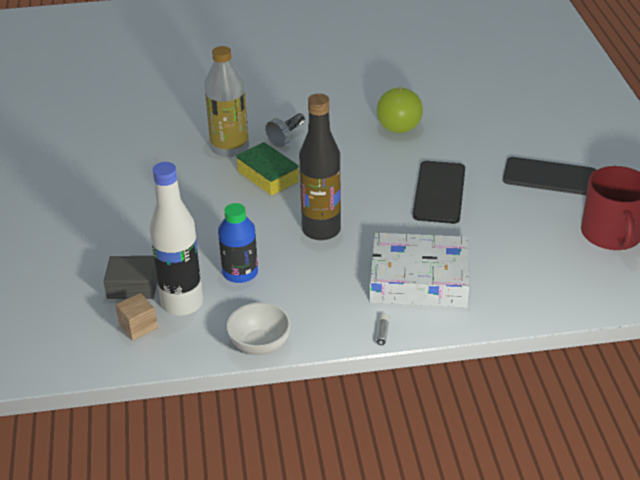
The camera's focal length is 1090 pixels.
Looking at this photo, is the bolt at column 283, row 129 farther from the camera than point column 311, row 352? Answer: Yes.
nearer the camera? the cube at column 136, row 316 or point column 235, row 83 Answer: cube at column 136, row 316
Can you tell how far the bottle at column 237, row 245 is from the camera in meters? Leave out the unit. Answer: 1.52
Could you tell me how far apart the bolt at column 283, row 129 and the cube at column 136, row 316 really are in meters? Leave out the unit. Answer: 0.48
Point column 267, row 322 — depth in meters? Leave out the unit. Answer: 1.49
